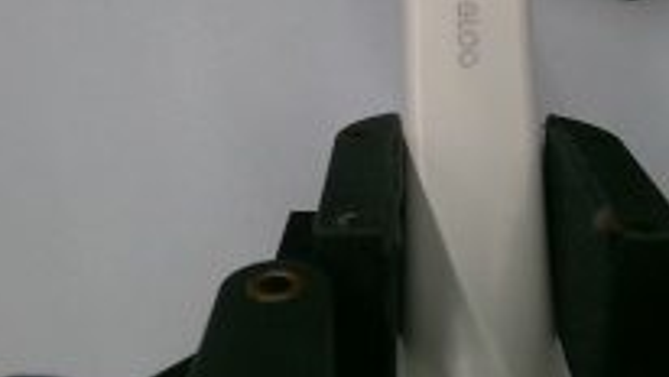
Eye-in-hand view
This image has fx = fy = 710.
Estimate the distance from the camera to the point at column 345, row 177. [cm]

9 cm

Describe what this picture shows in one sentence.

A close-up shows black gripper jaws on either side of a long, smooth white object with grey lettering, against a plain pale grey surface.

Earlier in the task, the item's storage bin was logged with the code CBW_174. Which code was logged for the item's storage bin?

The storage bin's code was CBW_174.

Quick one: depth of the point at column 618, row 11 (cm)?

18 cm

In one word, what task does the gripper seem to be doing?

Grasping

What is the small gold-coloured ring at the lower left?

It looks like a brass-coloured metal insert around a hole in a black part of the gripper.

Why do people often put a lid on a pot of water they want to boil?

A lid traps heat and steam, so the water boils sooner.

Give me the depth of the point at pixel column 469, row 105. [cm]

10 cm

Would you say the point at column 14, row 339 or the point at column 323, row 326 is farther from the camera?

the point at column 14, row 339

